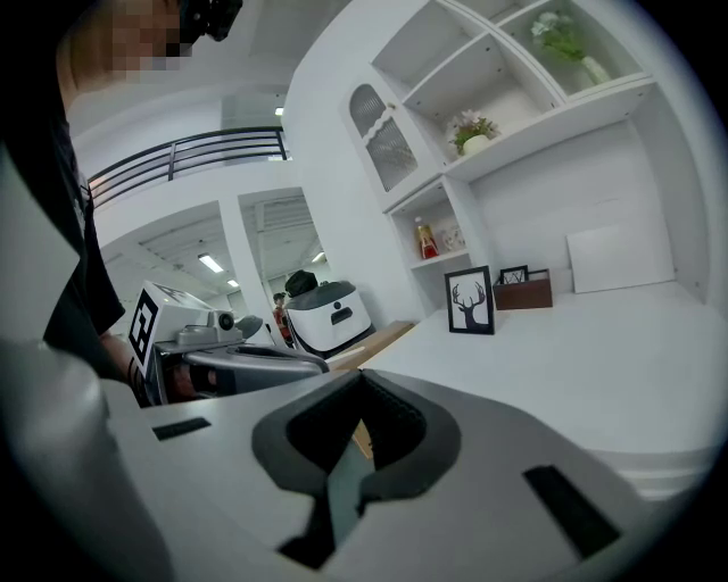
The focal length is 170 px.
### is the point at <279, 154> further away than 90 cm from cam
Yes

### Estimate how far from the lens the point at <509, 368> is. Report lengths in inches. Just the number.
11.6

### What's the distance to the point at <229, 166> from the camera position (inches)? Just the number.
58.6

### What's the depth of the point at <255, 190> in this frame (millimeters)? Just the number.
1655

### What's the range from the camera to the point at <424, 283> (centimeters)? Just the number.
74.3

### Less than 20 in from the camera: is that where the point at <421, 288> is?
No

